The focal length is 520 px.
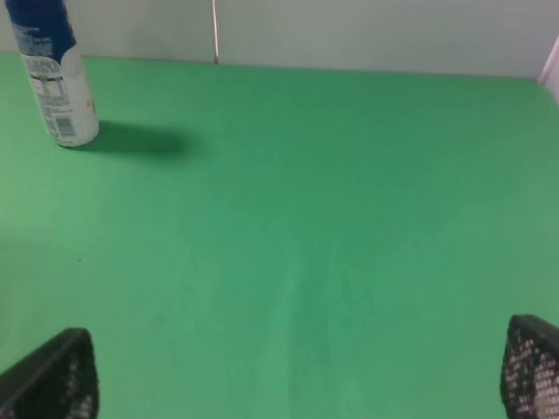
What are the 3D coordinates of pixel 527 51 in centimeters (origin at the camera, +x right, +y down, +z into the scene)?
(31.0, -20.2, 65.9)

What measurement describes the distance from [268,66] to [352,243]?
0.31m

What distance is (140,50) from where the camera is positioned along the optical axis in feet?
2.17

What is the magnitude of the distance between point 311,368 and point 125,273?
0.17m

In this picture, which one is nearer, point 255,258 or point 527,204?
point 255,258

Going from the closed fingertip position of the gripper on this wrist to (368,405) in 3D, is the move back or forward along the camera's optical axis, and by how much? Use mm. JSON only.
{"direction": "forward", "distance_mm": 239}

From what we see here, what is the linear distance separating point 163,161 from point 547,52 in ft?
1.61

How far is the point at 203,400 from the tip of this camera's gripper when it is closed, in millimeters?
260

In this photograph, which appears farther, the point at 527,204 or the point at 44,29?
the point at 527,204

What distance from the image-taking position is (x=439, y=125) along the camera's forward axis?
1.966ft

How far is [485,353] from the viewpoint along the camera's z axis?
392 millimetres

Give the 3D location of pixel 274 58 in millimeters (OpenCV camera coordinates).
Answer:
(-3, -197, 668)

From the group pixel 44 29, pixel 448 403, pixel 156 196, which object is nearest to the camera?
pixel 448 403

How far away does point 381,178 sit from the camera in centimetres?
52.9

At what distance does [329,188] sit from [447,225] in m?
0.11

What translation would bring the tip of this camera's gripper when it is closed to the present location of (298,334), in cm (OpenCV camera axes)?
(1.1, 6.0, 27.6)

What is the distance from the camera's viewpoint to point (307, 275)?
436 mm

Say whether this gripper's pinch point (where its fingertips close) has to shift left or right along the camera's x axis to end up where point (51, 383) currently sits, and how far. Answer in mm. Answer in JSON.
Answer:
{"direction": "left", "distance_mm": 44}

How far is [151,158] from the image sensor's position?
1.752 feet

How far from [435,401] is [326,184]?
0.23 metres

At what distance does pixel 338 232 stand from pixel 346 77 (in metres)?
0.27

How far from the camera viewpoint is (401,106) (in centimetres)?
62.4

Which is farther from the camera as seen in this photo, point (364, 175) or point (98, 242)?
point (364, 175)

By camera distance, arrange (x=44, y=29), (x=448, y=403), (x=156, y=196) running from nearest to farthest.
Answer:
(x=448, y=403) < (x=44, y=29) < (x=156, y=196)

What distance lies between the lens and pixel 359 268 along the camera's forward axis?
0.44m

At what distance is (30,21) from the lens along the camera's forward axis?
0.43 metres

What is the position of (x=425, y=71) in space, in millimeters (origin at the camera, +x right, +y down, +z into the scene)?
(191, -183, 680)
